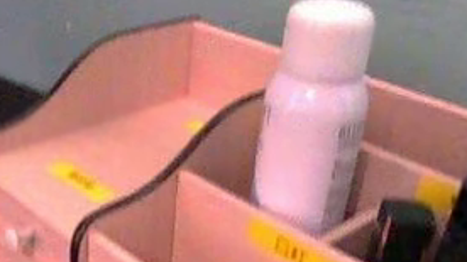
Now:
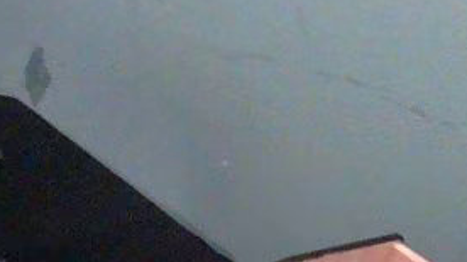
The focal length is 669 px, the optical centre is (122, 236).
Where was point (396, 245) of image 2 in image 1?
[196, 24]
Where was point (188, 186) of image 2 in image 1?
[42, 57]
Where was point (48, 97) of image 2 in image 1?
out of view
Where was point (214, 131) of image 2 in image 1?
out of view
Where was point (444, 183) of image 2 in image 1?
out of view
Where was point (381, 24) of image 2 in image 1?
out of view
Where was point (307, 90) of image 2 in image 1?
out of view
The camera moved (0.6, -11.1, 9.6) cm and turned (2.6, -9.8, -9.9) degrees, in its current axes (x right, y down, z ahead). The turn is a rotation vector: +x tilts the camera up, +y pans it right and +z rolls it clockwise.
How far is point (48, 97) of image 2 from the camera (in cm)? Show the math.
Same point in image 1: out of view, so can't triangulate
Estimated depth ≈ 79.4 cm
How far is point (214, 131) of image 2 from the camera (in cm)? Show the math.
Same point in image 1: out of view, so can't triangulate
Estimated depth ≈ 55.1 cm
